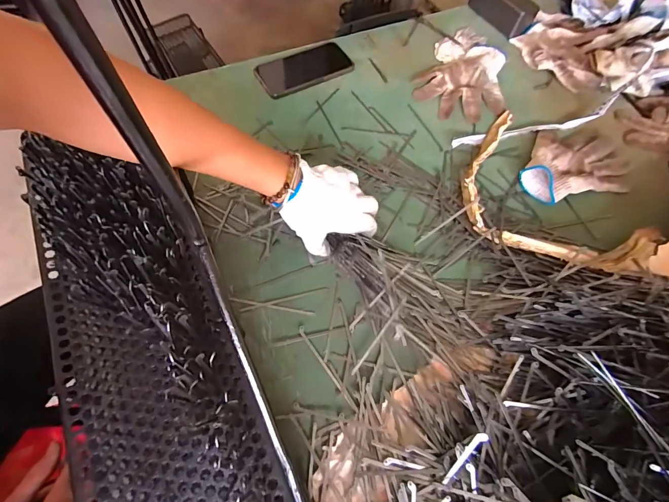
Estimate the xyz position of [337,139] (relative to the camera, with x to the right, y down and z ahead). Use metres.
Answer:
(0.004, -0.174, 0.544)

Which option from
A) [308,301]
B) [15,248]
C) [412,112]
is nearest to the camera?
[308,301]

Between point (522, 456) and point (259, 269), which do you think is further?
point (259, 269)

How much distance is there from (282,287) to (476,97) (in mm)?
460

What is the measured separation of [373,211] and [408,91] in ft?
0.976

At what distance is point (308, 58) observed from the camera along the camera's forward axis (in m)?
0.606

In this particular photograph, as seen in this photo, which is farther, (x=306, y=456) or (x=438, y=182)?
(x=438, y=182)

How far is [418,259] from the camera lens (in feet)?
1.481

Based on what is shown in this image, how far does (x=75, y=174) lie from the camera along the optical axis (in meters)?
0.334

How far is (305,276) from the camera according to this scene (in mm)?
439

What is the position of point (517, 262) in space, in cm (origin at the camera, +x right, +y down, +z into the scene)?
(24.0, 1.5, 45.8)

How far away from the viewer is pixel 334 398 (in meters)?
0.374

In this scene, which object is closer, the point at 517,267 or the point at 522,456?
the point at 522,456

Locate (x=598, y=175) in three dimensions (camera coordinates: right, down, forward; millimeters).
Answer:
(400, -115, 526)

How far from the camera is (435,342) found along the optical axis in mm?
408

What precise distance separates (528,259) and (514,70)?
0.390 metres

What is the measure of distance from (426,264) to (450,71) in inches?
14.83

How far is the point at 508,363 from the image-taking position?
0.391 m

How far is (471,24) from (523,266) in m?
0.531

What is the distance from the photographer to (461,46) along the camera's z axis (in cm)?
66.2

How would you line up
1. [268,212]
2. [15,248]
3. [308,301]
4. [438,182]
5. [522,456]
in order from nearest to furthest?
[522,456], [308,301], [268,212], [438,182], [15,248]

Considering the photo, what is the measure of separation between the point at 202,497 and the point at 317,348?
0.569 ft

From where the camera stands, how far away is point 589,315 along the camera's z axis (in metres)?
0.380
